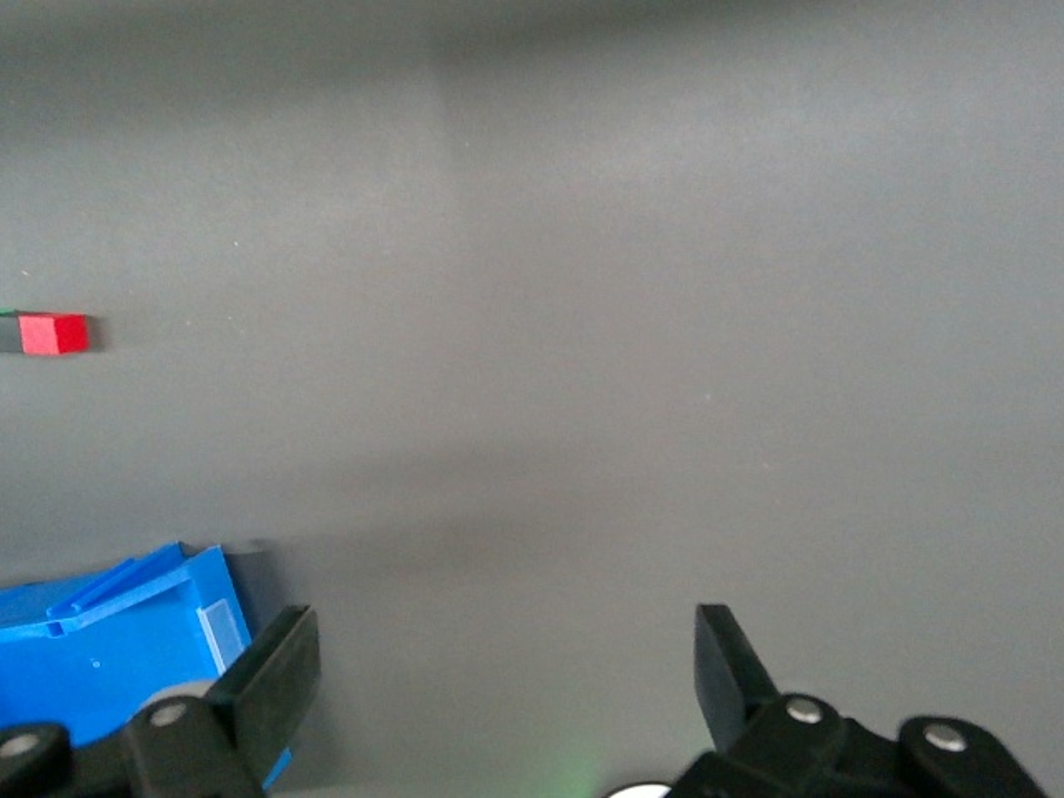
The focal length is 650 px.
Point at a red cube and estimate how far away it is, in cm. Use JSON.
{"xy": [54, 333], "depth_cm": 59.7}
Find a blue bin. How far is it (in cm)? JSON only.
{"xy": [100, 639], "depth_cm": 70.4}
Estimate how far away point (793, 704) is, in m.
0.106
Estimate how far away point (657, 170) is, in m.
0.547
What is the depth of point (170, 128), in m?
0.573
